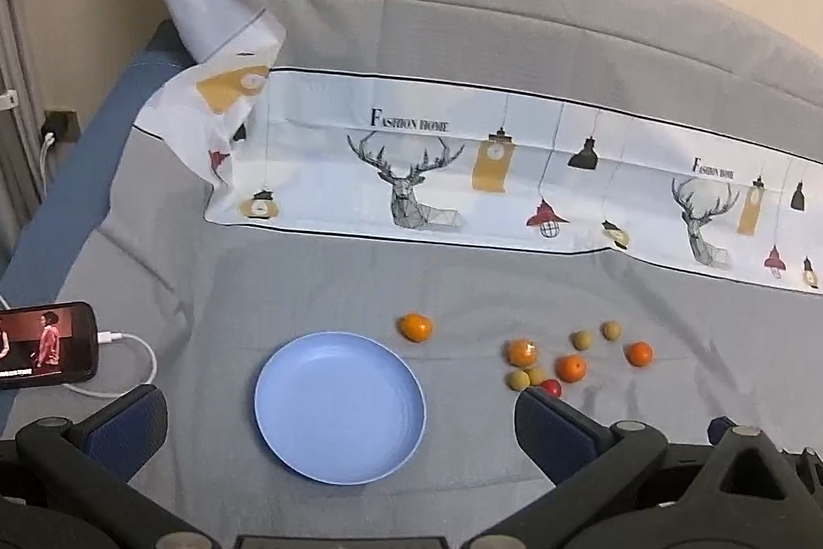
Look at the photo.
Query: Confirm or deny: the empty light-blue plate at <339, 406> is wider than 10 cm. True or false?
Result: true
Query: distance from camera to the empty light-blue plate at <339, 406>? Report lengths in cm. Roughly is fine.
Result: 58
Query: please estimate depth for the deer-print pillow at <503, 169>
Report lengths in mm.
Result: 845
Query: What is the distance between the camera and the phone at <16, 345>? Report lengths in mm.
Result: 389
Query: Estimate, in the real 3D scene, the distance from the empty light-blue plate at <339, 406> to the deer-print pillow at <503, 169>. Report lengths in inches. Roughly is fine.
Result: 19
